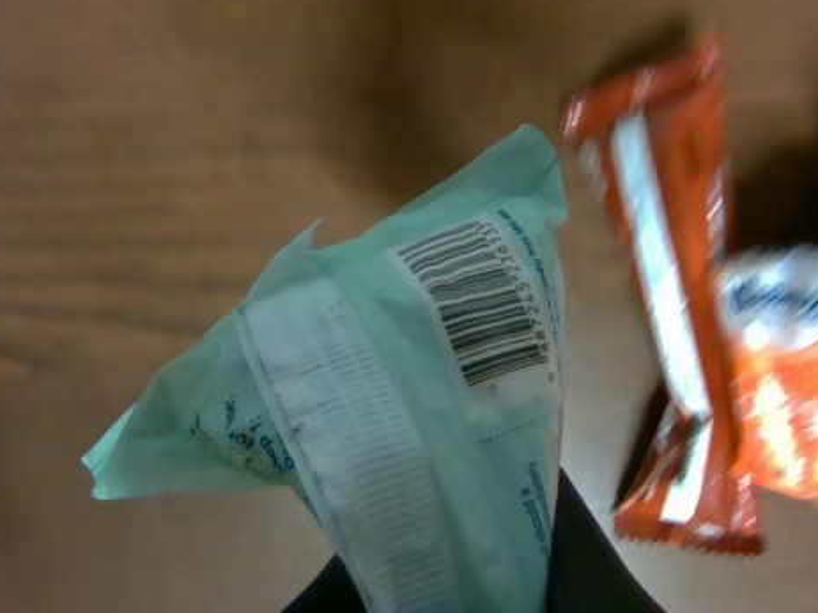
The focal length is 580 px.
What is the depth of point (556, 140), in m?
0.202
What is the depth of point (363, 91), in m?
0.199
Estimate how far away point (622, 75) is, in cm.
20.0
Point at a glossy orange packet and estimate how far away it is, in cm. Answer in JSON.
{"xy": [641, 119], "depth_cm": 18.4}
